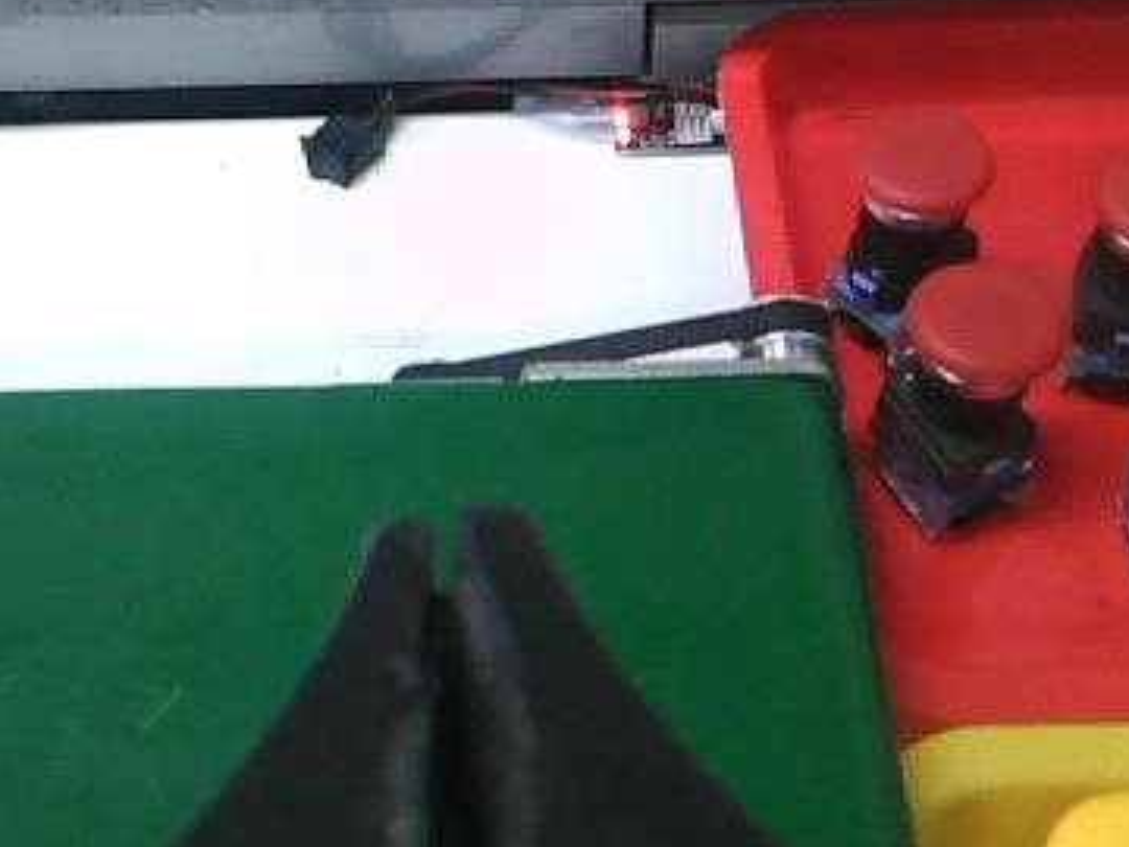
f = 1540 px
- To move the red button at (923, 158) farther from the middle of the picture, which way would it have to go, left or right? Answer in JSON.
- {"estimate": "right"}
- If the camera swivels sideways, in which direction, right or left, does the red tray at (1020, 619) get centred before it is lost? Answer in JSON.
- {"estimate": "right"}
- If the photo is revealed on screen with a downward wipe, which of the red cap at (986, 321) or the red button at (923, 158) shows up first? Answer in JSON.
- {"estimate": "the red button"}
- Is the red tray at (1020, 619) closer to the image's right edge than to its left edge? Answer in JSON.
- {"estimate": "yes"}
- To centre the red button at (923, 158) by extending the frame, which side should I extend, right or left? Answer in JSON.
- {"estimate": "right"}
